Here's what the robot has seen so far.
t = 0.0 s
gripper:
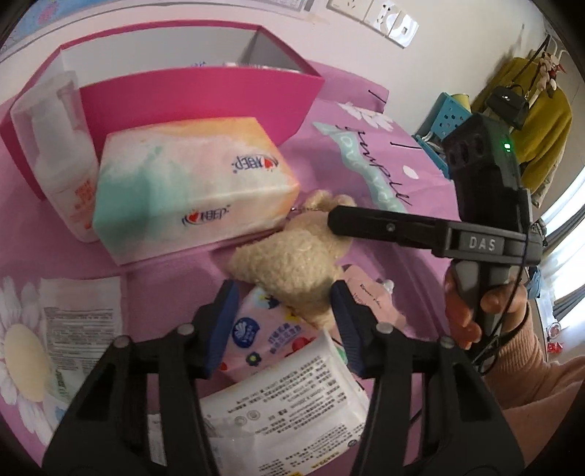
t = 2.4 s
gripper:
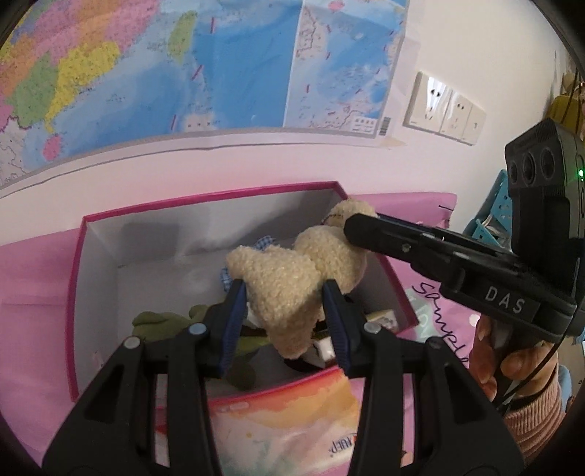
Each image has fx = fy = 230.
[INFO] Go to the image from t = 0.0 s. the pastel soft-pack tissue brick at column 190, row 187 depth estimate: 4.3 inches
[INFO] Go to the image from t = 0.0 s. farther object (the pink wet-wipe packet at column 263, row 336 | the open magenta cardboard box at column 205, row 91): the open magenta cardboard box
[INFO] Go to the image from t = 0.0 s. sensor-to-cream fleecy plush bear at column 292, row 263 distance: 4.6 inches
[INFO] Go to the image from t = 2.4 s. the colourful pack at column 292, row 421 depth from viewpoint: 4.8 inches
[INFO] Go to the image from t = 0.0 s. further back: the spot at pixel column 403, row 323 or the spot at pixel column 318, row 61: the spot at pixel column 318, row 61
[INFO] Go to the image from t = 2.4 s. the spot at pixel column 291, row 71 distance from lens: 7.2 inches
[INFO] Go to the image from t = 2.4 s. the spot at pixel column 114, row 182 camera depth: 7.9 inches
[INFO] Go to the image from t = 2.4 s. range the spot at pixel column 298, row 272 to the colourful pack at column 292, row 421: 4.8 inches
